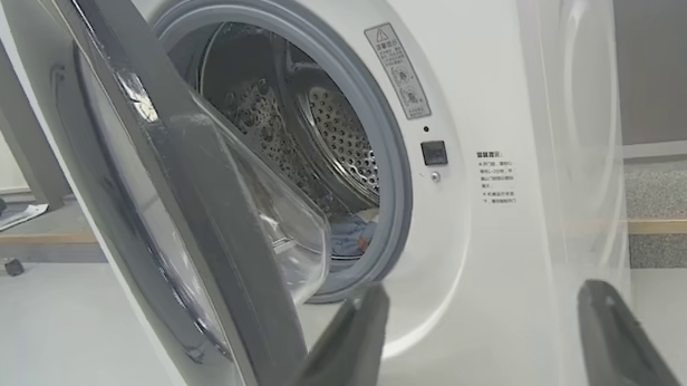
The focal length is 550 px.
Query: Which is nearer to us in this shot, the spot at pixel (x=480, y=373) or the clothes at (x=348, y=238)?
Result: the spot at pixel (x=480, y=373)
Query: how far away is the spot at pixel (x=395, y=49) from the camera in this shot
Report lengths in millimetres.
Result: 471 millimetres
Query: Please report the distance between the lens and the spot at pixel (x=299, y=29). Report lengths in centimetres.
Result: 51.5 centimetres
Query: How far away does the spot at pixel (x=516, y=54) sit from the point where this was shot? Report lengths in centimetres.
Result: 40.3 centimetres
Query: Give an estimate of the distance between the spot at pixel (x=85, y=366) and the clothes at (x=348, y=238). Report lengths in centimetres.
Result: 92.8 centimetres
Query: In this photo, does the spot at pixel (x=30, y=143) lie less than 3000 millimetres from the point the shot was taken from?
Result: yes
